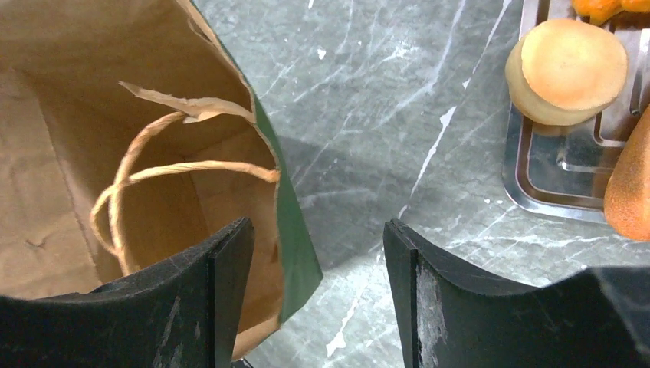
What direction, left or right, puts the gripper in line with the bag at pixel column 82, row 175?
Left
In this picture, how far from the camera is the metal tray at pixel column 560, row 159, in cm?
28.8 cm
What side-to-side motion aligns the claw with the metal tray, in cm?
Right: 20.6 cm
